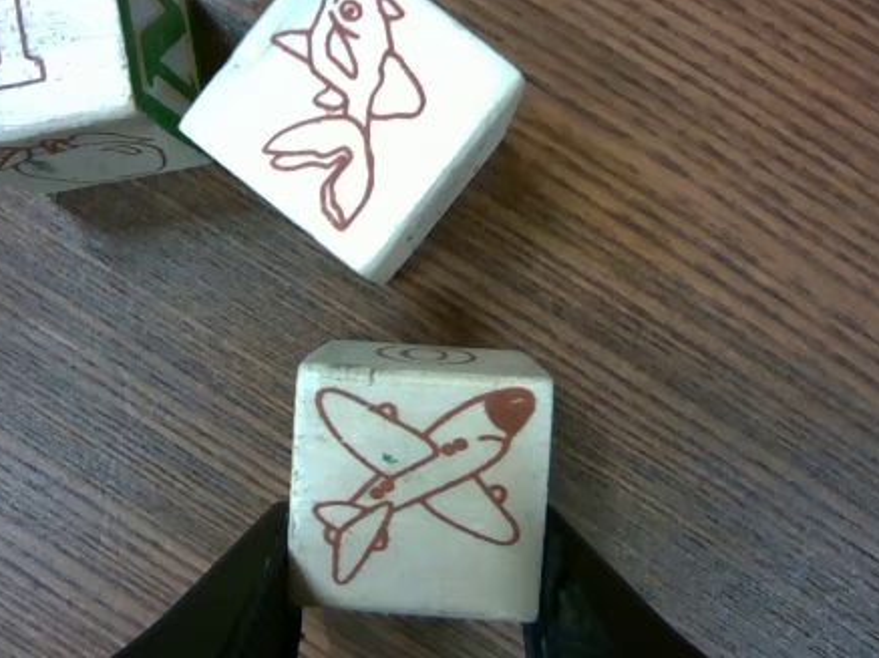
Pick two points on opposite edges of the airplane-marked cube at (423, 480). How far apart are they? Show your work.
Physical size ~ 3.1 cm
Opposite edges: (291, 473), (546, 488)
Size in the image = sqrt((546 - 291)**2 + (488 - 473)**2) = 255 px
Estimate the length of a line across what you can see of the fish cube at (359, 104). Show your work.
Physical size ~ 3.0 cm
Opposite edges: (278, 207), (437, 7)
Size in the image = sqrt((437 - 278)**2 + (207 - 7)**2) = 256 px
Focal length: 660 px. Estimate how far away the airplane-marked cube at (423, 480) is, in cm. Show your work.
Depth = focal length * physical size / size in the image = 660 * 3.1 / 255 = 8.0 cm
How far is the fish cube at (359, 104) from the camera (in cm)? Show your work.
Depth = focal length * physical size / size in the image = 660 * 3.0 / 256 = 7.7 cm
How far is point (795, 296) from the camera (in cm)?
10.4
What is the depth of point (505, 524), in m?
0.08
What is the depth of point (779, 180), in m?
0.10
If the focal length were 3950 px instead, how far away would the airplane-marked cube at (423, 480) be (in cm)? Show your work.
Depth = focal length * physical size / size in the image = 3950 * 3.1 / 255 = 48.0 cm
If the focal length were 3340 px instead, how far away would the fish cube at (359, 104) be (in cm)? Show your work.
Depth = focal length * physical size / size in the image = 3340 * 3.0 / 256 = 39.1 cm
